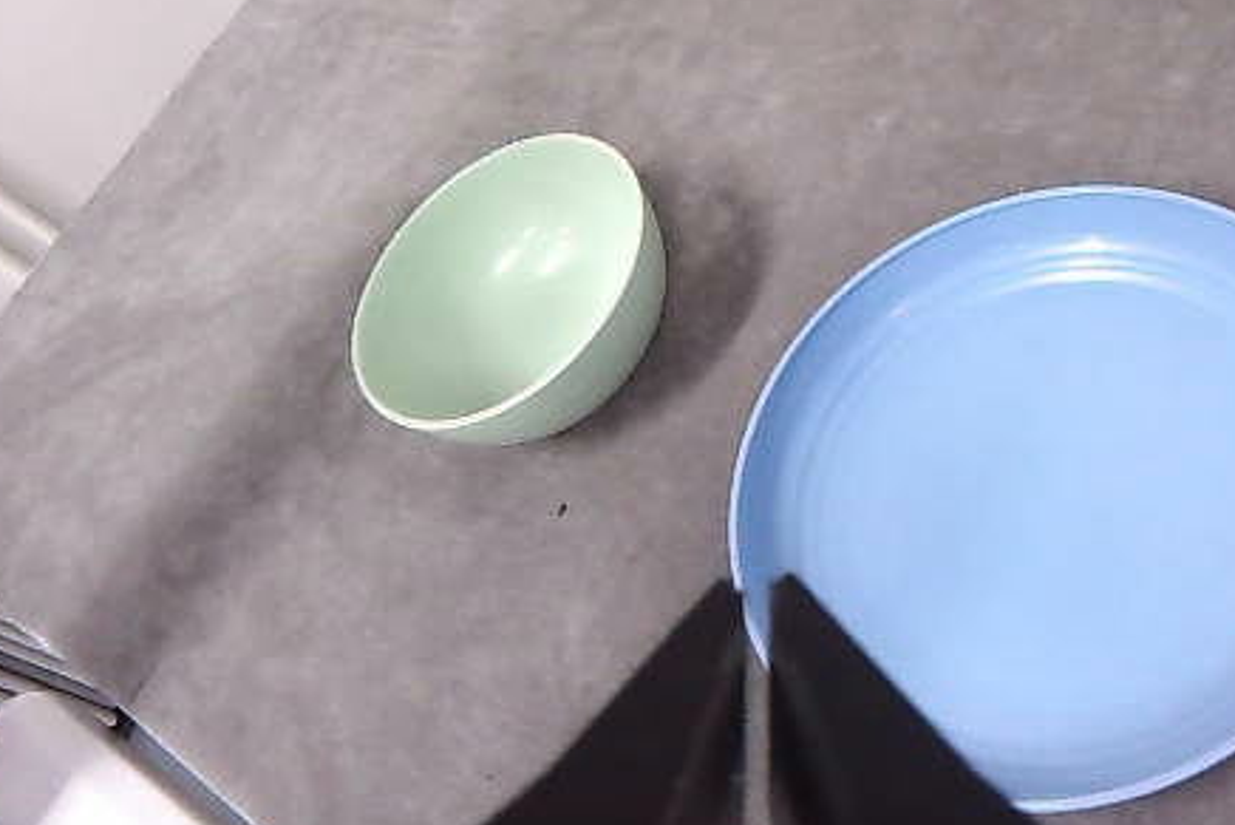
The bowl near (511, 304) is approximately 13.3 centimetres in width.
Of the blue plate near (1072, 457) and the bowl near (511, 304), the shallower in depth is the blue plate.
